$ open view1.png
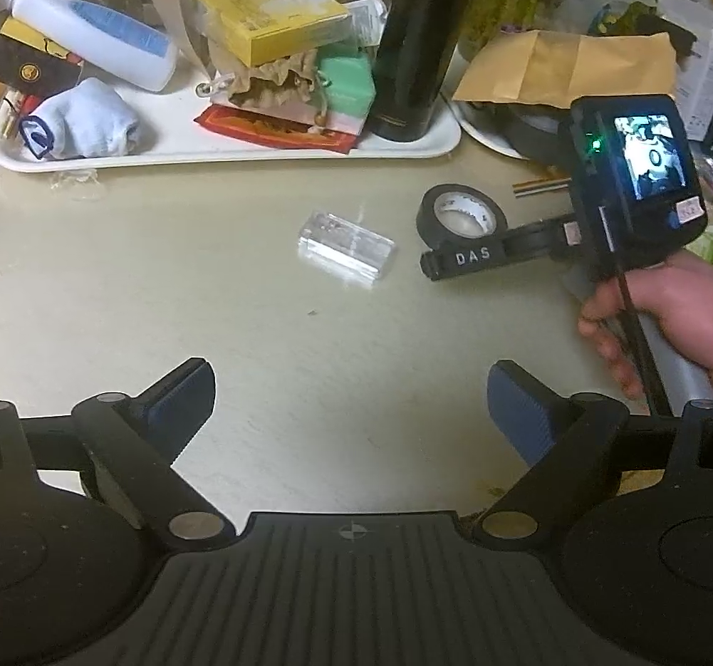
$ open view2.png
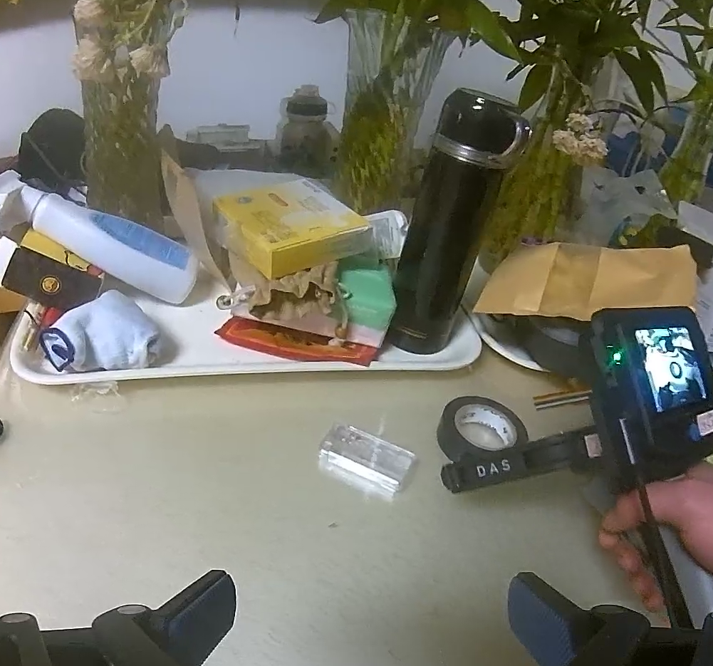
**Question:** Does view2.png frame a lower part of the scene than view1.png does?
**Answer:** no

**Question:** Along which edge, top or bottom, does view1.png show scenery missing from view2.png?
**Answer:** bottom

